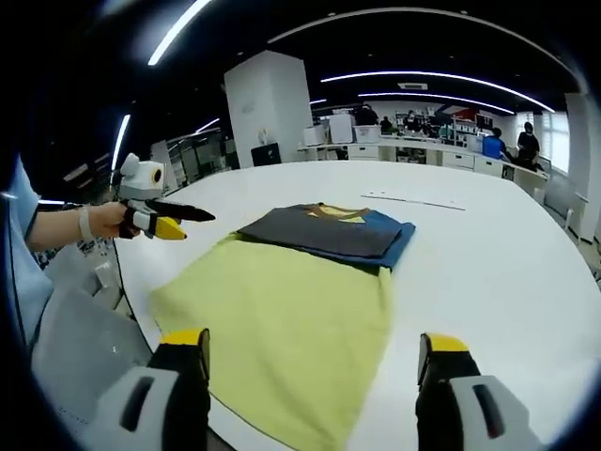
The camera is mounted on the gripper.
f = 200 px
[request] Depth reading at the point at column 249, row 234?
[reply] Along the camera's viewing axis, the point at column 249, row 234 is 0.39 m out.
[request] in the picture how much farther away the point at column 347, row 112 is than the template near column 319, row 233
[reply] How much farther the point at column 347, row 112 is than the template near column 319, row 233 from the camera: 1.72 m.
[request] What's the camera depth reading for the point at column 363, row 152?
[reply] The distance between the lens and the point at column 363, row 152 is 2.14 m.
